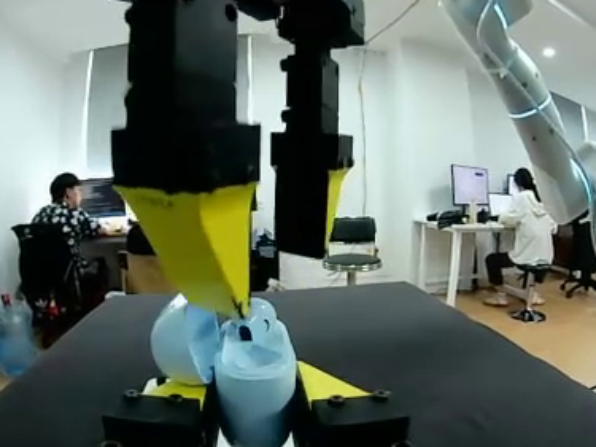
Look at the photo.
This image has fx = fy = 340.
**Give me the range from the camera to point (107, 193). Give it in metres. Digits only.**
2.45

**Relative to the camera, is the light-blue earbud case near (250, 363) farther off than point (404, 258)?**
No

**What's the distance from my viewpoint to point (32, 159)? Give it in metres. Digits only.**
2.10

